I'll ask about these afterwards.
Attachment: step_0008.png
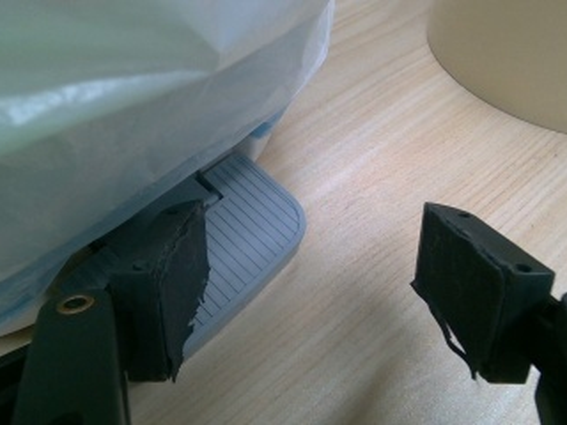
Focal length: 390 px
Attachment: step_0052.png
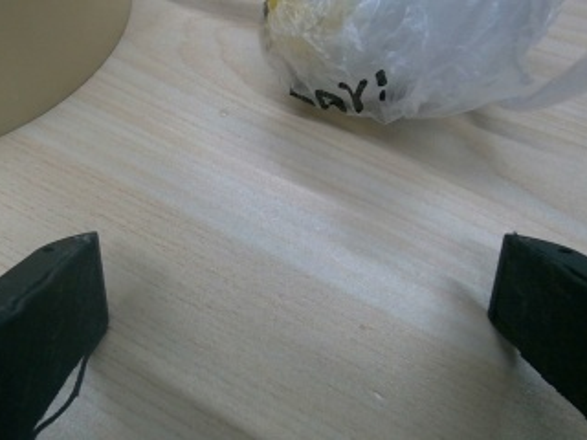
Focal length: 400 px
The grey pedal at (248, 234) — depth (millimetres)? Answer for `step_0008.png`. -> 118
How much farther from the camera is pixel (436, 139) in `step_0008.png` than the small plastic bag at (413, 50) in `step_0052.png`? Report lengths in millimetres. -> 59
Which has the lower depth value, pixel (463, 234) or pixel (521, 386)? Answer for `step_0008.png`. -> pixel (463, 234)
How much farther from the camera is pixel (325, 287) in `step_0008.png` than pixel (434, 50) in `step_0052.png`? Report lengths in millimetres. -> 21
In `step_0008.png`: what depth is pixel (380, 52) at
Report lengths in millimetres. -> 191
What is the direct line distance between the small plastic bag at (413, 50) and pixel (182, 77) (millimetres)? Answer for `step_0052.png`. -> 74
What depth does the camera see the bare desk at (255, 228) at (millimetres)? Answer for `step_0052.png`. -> 108
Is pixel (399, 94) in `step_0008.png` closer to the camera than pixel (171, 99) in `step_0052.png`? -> nope
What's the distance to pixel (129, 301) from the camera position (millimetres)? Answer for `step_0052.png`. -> 97
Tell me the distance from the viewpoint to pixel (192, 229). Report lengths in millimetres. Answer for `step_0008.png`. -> 83
